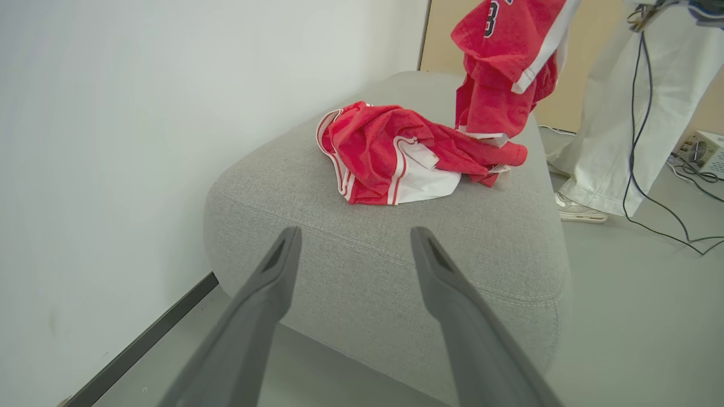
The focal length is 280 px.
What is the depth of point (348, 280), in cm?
36.7
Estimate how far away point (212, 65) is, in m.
0.51
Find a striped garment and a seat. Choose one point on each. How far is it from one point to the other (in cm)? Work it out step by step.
Striped garment: at (390, 157), depth ≈ 35.2 cm
Seat: at (367, 272), depth ≈ 35.5 cm
Gap in the image plane ≈ 14.9 cm
Depth gap = 35.5 - 35.2 = 0.3 cm
Total distance = √(gap in the image plane² + depth gap²) = √(14.9² + 0.3²) = 14.9 cm
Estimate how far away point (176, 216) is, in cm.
56.0
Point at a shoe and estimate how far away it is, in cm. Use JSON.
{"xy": [576, 208], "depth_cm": 97.5}
